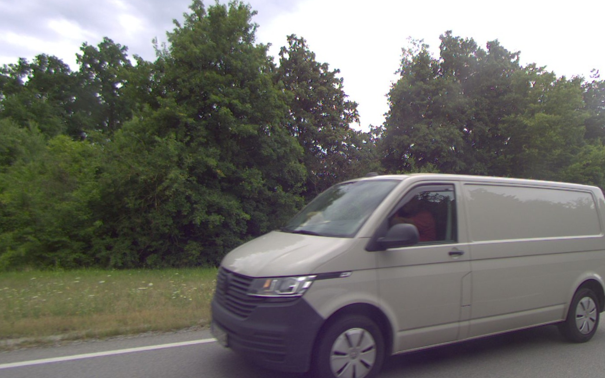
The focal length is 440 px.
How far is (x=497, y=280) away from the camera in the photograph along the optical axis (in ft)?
14.3

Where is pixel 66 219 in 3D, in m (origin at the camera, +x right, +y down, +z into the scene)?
(-8.36, 1.08, 16.46)

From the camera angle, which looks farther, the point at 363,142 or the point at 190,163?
the point at 363,142

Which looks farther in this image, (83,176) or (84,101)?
(84,101)

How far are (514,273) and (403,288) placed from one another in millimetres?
1376

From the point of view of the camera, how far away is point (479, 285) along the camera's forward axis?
4.24m

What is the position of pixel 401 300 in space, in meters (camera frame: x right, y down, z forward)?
(0.92, 0.99, 3.92)

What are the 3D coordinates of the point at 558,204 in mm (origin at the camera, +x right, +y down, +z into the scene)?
(3126, 172, 5056)

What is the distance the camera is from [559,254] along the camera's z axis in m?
4.79

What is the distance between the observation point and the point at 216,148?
1673 centimetres

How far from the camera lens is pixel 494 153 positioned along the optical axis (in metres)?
26.0

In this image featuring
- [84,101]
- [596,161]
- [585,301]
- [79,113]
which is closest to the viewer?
[585,301]

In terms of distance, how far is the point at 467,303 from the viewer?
4237 mm

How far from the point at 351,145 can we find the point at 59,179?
1276cm

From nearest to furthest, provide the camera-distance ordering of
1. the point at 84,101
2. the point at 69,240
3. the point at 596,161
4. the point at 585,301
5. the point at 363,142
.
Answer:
the point at 585,301
the point at 69,240
the point at 363,142
the point at 596,161
the point at 84,101

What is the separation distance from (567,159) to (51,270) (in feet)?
83.6

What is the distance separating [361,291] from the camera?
4248mm

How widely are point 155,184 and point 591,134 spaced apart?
91.2 feet

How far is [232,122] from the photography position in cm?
1694

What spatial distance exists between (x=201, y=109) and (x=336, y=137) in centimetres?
629

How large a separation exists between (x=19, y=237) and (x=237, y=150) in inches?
324

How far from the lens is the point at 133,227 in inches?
643

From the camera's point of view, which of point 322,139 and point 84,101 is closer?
point 322,139
